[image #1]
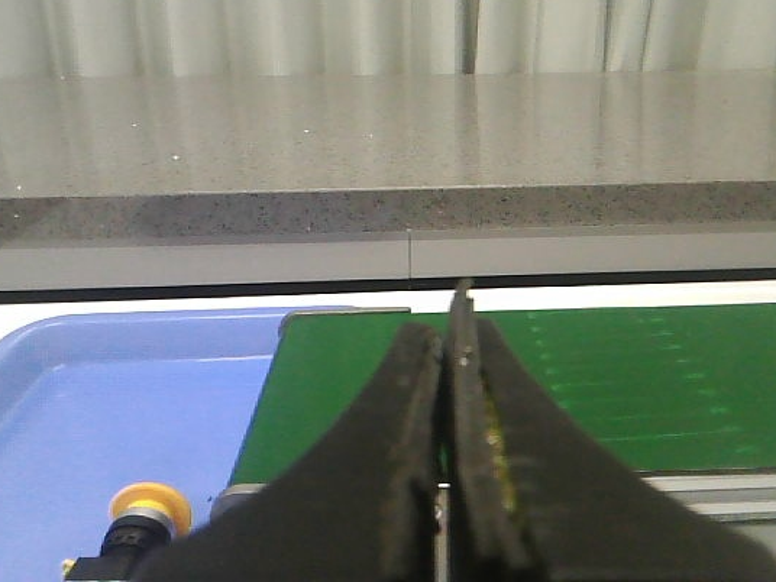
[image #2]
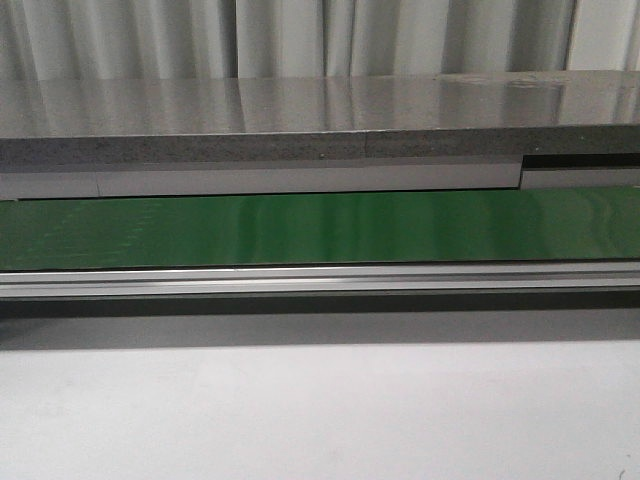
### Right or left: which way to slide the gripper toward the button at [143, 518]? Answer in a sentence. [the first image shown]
That's left.

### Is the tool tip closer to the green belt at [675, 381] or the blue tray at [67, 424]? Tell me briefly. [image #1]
the green belt

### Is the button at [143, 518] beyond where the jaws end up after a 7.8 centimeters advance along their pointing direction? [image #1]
yes

